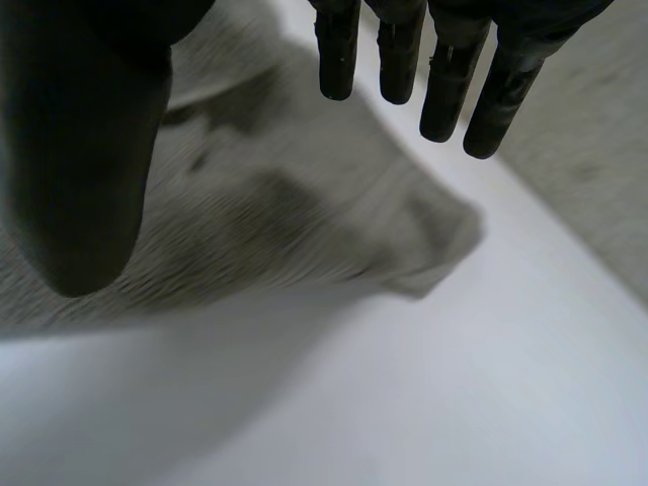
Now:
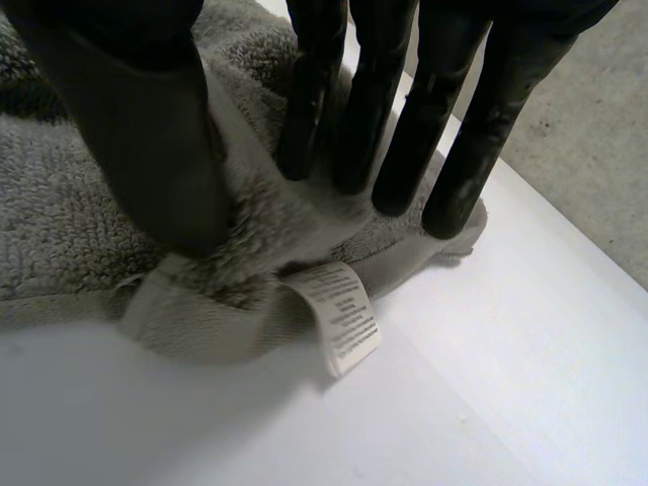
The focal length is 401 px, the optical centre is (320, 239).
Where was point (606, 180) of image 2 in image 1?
out of view
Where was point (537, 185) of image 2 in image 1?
[578, 232]
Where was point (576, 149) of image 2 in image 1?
[625, 198]
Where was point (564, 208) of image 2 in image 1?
[607, 258]
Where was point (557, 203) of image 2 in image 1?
[599, 252]
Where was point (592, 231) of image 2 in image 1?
[637, 286]
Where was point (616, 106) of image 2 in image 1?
out of view
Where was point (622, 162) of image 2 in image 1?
out of view
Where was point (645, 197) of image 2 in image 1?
out of view
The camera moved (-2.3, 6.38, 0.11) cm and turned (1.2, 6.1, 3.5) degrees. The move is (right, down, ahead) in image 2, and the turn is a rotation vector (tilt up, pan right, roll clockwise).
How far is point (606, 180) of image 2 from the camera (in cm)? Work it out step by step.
Same point in image 1: out of view, so can't triangulate
Depth ≈ 56.5 cm
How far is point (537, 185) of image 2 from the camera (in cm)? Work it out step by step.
Same point in image 1: (578, 232)
Lens distortion: small
With the camera's turn undone = (578, 232) rotated by (-1.2, -6.1, -3.5) degrees = (521, 227)
Shift in y = 227 - 185 = 42 px
Pixels from centre = 227 - 239 = -12 px
Depth = (focal length · move down - pixels from centre · move ahead) / shift = (401 · 6.38 - (-12) · 0.11) / 42 = (2558.38 - (-1.32)) / 42 = 2559.7 / 42 = 60.9 cm
